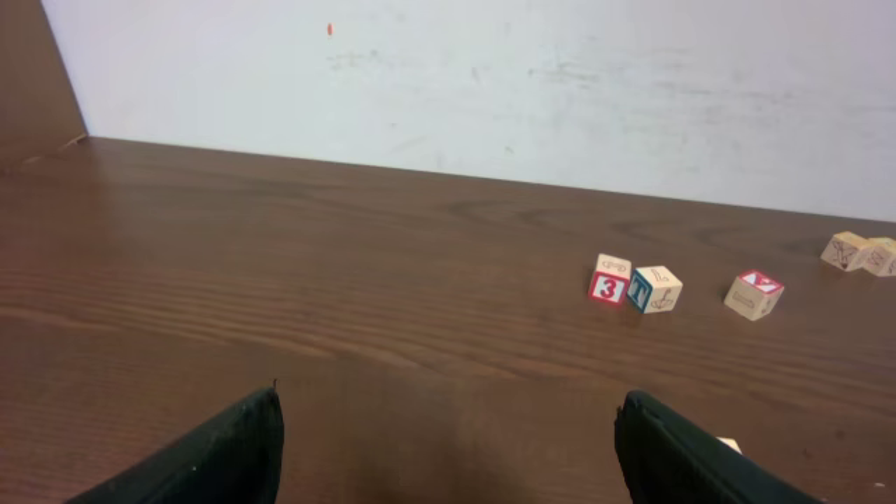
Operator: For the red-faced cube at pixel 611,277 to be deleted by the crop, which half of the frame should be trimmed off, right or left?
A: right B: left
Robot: A
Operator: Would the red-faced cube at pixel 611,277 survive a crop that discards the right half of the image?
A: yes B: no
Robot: B
